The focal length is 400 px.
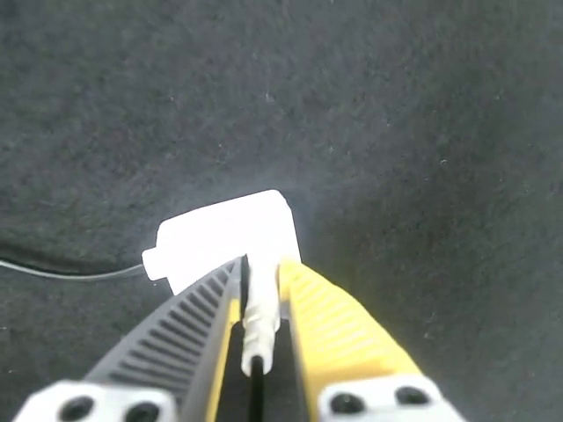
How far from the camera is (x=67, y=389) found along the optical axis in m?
0.071

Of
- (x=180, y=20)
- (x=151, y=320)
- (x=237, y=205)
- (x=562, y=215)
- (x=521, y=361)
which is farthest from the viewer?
(x=521, y=361)

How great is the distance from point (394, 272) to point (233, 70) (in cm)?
11.2

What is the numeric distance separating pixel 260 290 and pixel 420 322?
0.105m

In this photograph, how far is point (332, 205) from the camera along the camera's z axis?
0.534 feet

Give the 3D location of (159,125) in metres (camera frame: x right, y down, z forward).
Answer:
(-0.039, -0.028, 0.139)

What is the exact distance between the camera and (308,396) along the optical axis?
3.13 inches

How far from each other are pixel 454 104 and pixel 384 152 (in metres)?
0.032

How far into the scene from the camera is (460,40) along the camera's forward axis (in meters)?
0.146

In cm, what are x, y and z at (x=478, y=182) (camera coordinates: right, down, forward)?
(8.7, -1.0, 17.1)

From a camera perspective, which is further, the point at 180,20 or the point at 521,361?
the point at 521,361

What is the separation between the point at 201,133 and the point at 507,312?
0.177 metres

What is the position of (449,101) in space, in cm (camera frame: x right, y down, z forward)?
(6.8, -4.0, 15.4)

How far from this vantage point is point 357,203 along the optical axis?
164mm

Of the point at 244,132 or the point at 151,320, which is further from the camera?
the point at 244,132

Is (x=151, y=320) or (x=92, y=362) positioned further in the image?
(x=92, y=362)

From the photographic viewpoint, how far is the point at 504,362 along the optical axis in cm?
21.9

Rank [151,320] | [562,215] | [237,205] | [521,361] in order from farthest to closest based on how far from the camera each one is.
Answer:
[521,361] → [562,215] → [237,205] → [151,320]

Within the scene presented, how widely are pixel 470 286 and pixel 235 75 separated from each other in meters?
0.147

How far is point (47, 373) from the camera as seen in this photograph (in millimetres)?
170

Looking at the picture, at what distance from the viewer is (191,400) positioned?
0.250ft

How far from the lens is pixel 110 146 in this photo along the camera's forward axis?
139 millimetres

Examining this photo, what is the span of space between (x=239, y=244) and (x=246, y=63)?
6.2cm
